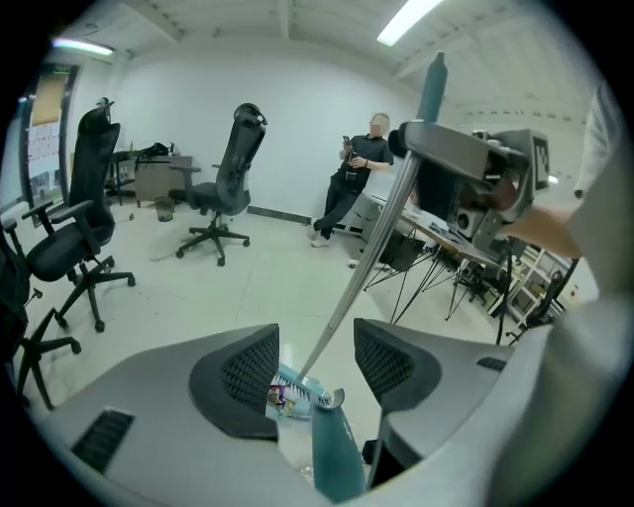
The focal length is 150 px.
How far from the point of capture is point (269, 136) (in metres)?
1.627

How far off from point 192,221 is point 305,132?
1820 millimetres

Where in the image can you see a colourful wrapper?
[277, 398]

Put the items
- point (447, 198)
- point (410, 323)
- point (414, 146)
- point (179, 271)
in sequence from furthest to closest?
1. point (410, 323)
2. point (179, 271)
3. point (447, 198)
4. point (414, 146)

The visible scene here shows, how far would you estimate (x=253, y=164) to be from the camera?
1.788 meters

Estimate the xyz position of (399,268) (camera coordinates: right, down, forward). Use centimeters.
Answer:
(104.6, 23.8, 178.0)

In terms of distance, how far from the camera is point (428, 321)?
112.3cm

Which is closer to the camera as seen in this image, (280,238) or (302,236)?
(280,238)

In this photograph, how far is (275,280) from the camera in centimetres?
111.2

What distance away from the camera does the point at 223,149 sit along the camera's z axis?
1603mm

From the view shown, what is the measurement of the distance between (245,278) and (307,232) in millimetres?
1227

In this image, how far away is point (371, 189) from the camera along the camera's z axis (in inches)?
52.91

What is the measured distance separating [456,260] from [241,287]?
3.871 meters

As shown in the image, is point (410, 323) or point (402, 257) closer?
point (410, 323)

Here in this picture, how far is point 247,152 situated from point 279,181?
1.027 meters

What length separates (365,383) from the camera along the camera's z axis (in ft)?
2.003

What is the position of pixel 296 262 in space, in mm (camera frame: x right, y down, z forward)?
(-207, 117, 1395)

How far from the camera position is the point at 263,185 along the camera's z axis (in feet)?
6.417
